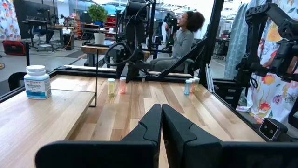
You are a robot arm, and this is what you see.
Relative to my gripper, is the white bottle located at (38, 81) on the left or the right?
Left
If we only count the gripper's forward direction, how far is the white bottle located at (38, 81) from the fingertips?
About 262 mm
